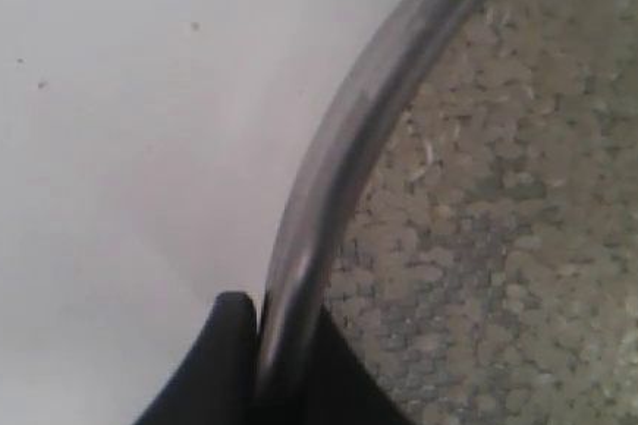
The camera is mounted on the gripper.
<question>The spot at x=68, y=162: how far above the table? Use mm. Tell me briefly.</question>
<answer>It's 0 mm up.</answer>
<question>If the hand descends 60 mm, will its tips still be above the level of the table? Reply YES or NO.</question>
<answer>NO</answer>
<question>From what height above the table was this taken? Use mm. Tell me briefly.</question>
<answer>The camera is at 146 mm.</answer>
